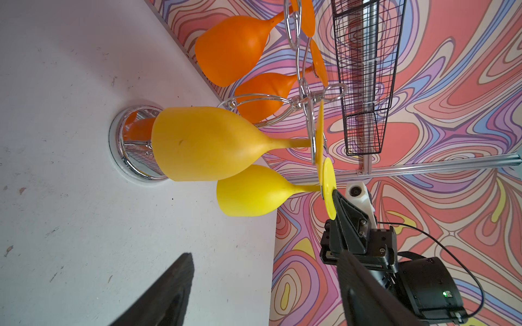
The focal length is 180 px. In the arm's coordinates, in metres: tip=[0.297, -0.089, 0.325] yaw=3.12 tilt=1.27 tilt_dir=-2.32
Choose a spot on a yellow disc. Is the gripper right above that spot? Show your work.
Yellow disc: pixel (329, 184)
Going straight down, the gripper lands at: (22, 245)
Error right in the picture ≈ 0.159 m
Error up in the picture ≈ 0.067 m
Picture right, in the arm's axes = (cos(yaw), sin(yaw)) = (cos(3.12), sin(3.12)) = (-1.000, 0.022)
Picture up, in the arm's axes = (-sin(yaw), cos(yaw)) = (-0.022, -1.000)
Move = error right · picture right + error up · picture up = 0.159 · (-1.000, 0.022) + 0.067 · (-0.022, -1.000) = (-0.160, -0.064) m
New position = tip + move = (0.297, -0.089) + (-0.160, -0.064) = (0.137, -0.153) m
Length of the move = √((-0.160)² + (-0.064)²) = 0.172 m
Lined up (within 0.02 m)? 0.172 ≥ 0.02, so no
